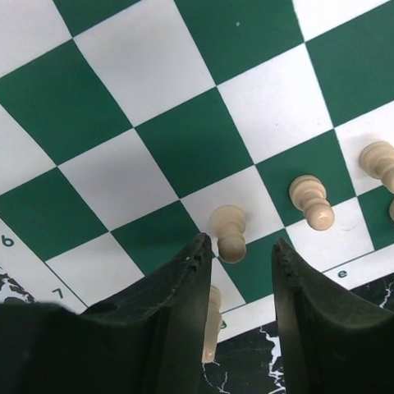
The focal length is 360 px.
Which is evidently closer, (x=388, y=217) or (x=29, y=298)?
(x=388, y=217)

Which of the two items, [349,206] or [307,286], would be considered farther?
[349,206]

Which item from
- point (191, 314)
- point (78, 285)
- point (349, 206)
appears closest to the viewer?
point (191, 314)

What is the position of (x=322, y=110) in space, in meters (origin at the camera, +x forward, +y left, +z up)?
(0.140, -0.052, 0.035)

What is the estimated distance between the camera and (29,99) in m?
0.142

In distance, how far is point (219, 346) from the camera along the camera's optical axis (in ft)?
0.692

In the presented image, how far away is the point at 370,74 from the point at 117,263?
143 millimetres

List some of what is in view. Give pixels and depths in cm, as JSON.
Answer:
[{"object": "light pawn", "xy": [231, 234], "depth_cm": 15.4}]

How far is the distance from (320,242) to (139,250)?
8.9 cm

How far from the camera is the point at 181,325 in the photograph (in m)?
0.097

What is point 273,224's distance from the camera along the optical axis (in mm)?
167

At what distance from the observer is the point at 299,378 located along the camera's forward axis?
8.5 centimetres

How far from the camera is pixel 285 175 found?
0.155 meters

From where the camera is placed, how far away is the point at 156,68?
13.5cm

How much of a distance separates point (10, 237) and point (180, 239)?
7.7 cm

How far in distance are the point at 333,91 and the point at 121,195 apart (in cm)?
9.9

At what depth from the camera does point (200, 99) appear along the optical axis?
0.140 m

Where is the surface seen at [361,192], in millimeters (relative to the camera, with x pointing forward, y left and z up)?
(158, -77, 2)
